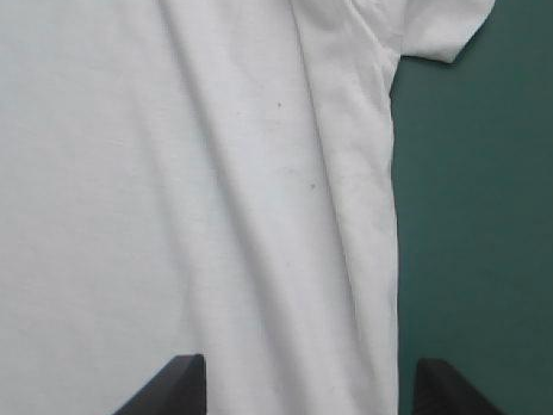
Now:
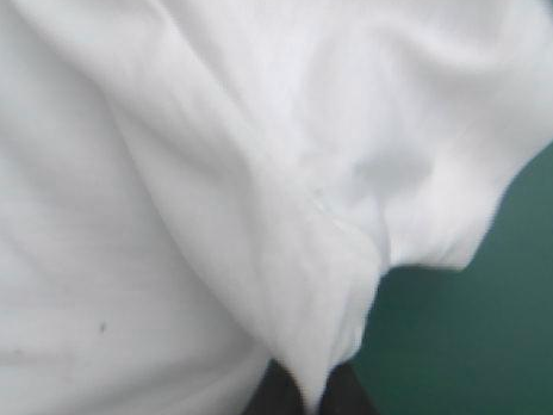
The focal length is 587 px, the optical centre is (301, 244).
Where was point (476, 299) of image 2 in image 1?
[486, 76]
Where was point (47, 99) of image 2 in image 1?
out of view
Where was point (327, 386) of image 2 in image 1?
on the gripper
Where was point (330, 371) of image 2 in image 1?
on the gripper
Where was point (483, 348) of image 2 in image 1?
[491, 102]
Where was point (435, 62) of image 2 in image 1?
out of view
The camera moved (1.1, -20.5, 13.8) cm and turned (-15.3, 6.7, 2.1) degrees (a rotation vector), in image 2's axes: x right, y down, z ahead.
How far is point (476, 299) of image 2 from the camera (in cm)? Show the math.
Match in image 1: (486, 76)
Lens distortion: small
Without the rotation = (486, 76) rotated by (15.3, -6.7, -2.1) degrees = (421, -110)
Disparity in y = -110 - 299 = -409 px
Pixels from centre = -110 - 244 = -354 px
Depth = (focal length * move down - pixels from centre * move ahead) / disparity = (587 * (-20.5) - (-354) * 13.8) / (-409) = (-12033.5 - (-4885.2)) / (-409) = -7148.3 / (-409) = 17.5 cm
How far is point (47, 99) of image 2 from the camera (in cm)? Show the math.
Match in image 1: out of view, so can't triangulate
Depth by eye ≈ 15.0 cm
